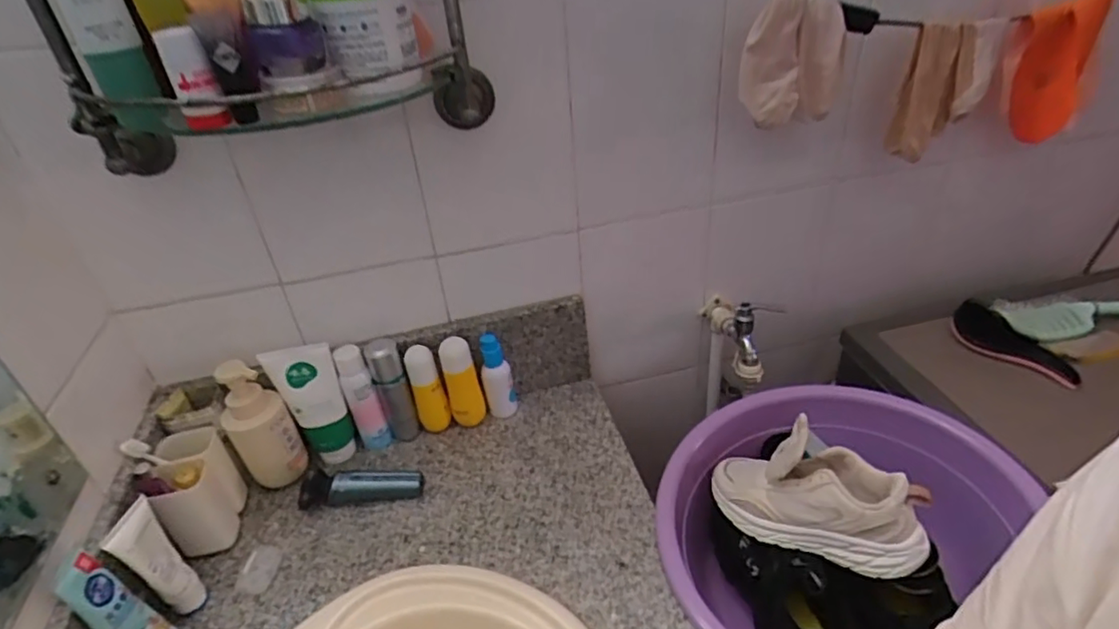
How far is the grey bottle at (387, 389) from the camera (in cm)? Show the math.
Edge pixels: (376, 339), (408, 441)
Real span across the line of sight ≈ 15.5 cm
Span in the image = √((408 - 376)² + (441 - 339)²) = 107 px
Focal length ≈ 600 px
Depth = focal length · real span / span in the image = 600 · 15.5 / 107 = 86.9 cm
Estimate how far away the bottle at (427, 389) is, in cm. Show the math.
Edge pixels: (415, 344), (439, 433)
Real span across the line of sight ≈ 13.3 cm
Span in the image = √((439 - 415)² + (433 - 344)²) = 92 px
Depth = focal length · real span / span in the image = 600 · 13.3 / 92 = 86.7 cm
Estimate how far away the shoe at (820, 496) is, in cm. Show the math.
Edge pixels: (724, 459), (913, 573)
Real span across the line of sight ≈ 26.0 cm
Span in the image = √((913 - 724)² + (573 - 459)²) = 221 px
Depth = focal length · real span / span in the image = 600 · 26.0 / 221 = 70.6 cm
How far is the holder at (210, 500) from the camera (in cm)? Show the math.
Edge pixels: (198, 428), (198, 557)
Real span across the line of sight ≈ 16.3 cm
Span in the image = 557 - 428 = 129 px
Depth = focal length · real span / span in the image = 600 · 16.3 / 129 = 75.8 cm
